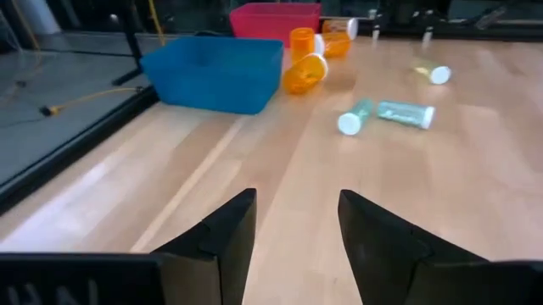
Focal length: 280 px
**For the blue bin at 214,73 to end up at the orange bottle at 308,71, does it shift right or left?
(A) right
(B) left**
(A)

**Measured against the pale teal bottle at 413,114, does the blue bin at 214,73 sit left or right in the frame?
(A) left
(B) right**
(A)

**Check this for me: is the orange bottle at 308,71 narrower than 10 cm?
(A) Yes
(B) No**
(A)

